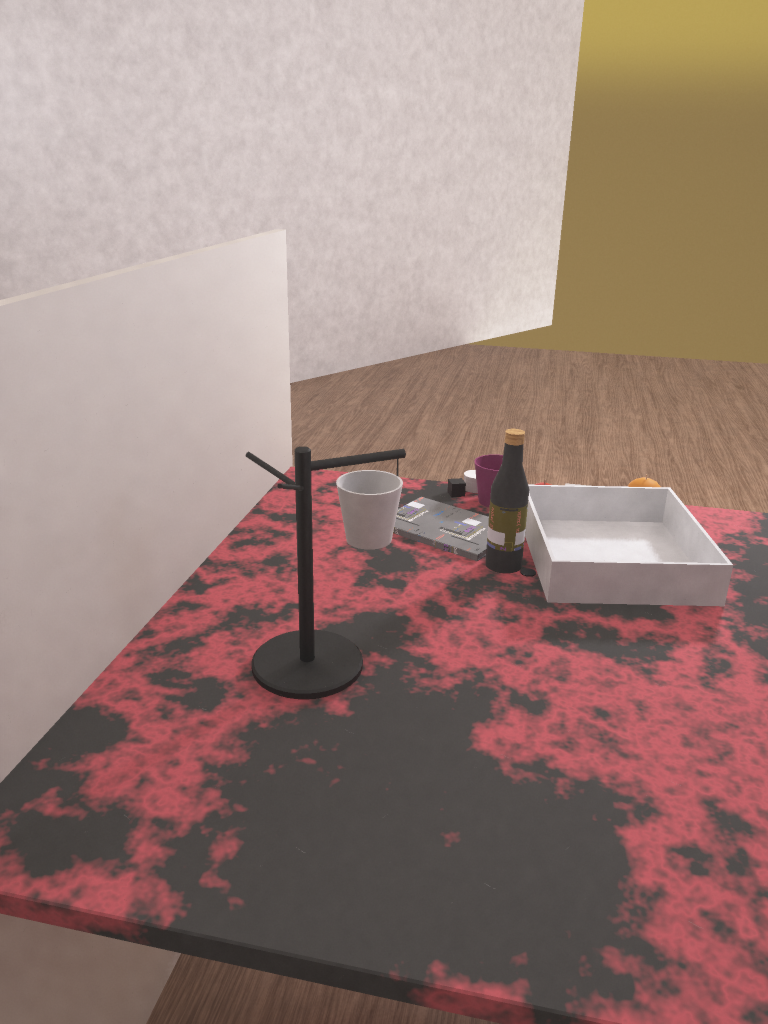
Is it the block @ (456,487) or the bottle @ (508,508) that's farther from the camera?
That would be the block.
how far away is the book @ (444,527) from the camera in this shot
That's 146 cm.
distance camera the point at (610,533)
Its depth is about 147 cm.
